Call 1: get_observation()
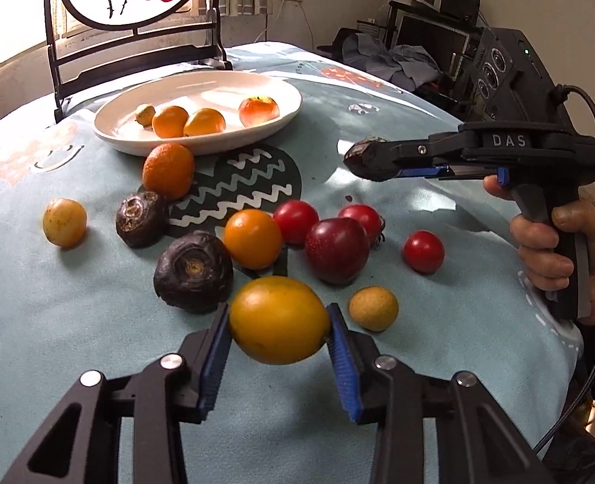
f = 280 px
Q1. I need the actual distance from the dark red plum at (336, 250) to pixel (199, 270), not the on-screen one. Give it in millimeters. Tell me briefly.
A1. Estimated: 76 mm.

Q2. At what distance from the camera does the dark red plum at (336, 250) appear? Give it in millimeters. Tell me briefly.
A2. About 154 mm.

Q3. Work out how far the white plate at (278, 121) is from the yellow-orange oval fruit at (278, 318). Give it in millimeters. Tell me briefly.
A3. About 205 mm apart.

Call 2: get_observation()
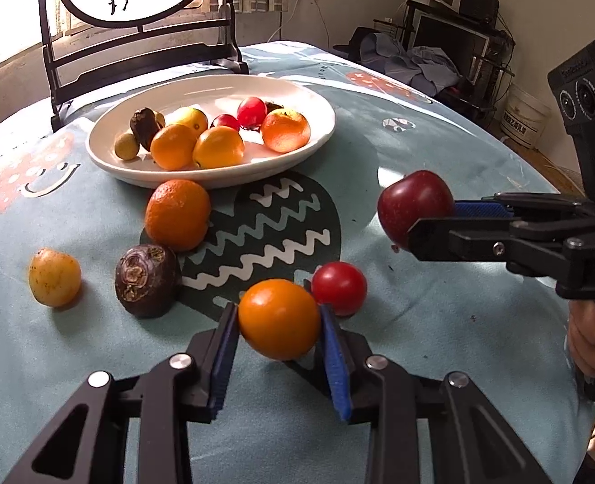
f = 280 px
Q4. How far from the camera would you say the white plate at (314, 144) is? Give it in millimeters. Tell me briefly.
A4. Roughly 207 mm from the viewpoint.

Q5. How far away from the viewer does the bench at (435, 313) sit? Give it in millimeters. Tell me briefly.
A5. The camera is 161 mm from the bench at (435, 313).

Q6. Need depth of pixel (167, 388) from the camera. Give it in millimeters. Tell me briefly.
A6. 62 mm.

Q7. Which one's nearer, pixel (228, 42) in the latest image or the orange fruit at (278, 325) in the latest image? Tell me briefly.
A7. The orange fruit at (278, 325) in the latest image is the nearer one.

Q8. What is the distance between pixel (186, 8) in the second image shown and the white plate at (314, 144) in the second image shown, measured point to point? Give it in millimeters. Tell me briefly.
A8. 1060 mm or so.

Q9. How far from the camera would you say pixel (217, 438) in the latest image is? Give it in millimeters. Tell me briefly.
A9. Maybe 103 mm.

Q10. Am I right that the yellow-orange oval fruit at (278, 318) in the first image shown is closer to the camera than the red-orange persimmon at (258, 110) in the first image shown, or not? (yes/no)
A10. yes

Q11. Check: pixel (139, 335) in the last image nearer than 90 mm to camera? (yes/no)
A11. no

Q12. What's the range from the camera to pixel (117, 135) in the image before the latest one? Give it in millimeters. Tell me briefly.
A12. About 256 mm from the camera.

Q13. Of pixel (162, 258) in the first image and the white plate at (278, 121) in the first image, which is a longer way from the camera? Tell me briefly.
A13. That's the white plate at (278, 121) in the first image.

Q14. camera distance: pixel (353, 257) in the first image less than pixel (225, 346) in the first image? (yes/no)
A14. no

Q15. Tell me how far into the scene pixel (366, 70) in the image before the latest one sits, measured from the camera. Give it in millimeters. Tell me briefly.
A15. It's 1016 mm away.

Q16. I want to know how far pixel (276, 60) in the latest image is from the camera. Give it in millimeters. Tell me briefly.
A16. Estimated at 504 mm.

